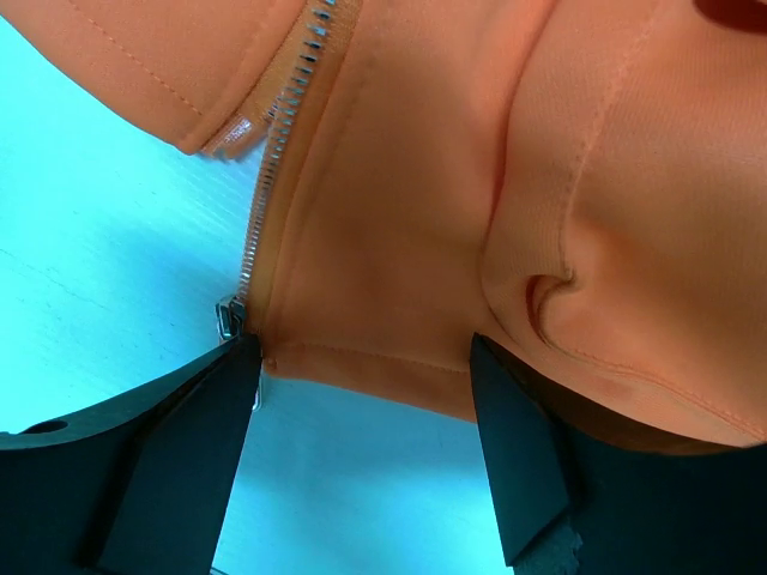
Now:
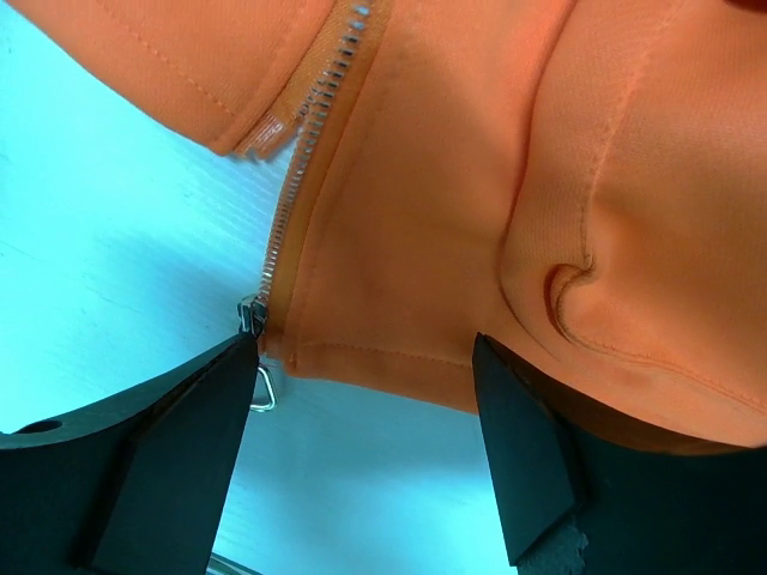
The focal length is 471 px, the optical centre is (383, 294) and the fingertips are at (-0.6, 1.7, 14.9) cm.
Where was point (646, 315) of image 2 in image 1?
[630, 326]
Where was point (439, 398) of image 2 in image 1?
[423, 401]
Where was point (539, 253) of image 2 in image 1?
[519, 264]
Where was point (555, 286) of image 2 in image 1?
[537, 294]
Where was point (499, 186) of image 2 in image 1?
[477, 195]
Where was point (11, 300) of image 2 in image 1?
out of view
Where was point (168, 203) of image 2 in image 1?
[135, 199]
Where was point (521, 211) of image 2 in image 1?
[500, 222]
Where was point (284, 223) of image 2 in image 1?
[260, 223]
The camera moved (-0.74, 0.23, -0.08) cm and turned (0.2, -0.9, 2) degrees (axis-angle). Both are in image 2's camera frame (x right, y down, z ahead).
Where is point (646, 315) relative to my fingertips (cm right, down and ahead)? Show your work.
Match in image 1: (630, 326)
Lens distortion: small
With the camera's turn undone = (630, 326) rotated by (-0.2, 0.9, -2) degrees = (641, 319)
Shift in x = 641 - 646 = -5 px, too small to triangulate
Estimated depth ≈ 13.6 cm
Right of the camera = (x - centre x) * depth / focal length = (646 - 383) * 13.6 / 471 = 7.6 cm
Down from the camera = (y - centre y) * depth / focal length = (315 - 294) * 13.6 / 471 = 0.6 cm
Offset = (right, down, depth) - fingertips = (7.6, 0.6, 13.6) - (-0.6, 1.7, 14.9) = (8.2, -1.1, -1.3) cm
If I closed now, would that point be between the fingertips? no
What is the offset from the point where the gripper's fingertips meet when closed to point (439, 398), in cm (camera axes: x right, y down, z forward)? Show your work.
Match in image 1: (423, 401)
Lens distortion: small
With the camera's turn undone = (423, 401) rotated by (-0.2, 0.9, -2) degrees = (434, 401)
Shift in x = 434 - 439 = -5 px, too small to triangulate
Estimated depth ≈ 15.7 cm
Right of the camera = (x - centre x) * depth / focal length = (439 - 383) * 15.7 / 471 = 1.9 cm
Down from the camera = (y - centre y) * depth / focal length = (398 - 294) * 15.7 / 471 = 3.5 cm
Offset = (right, down, depth) - fingertips = (1.9, 3.5, 15.7) - (-0.6, 1.7, 14.9) = (2.5, 1.8, 0.8) cm
If I closed now, would that point be between the fingertips? maybe
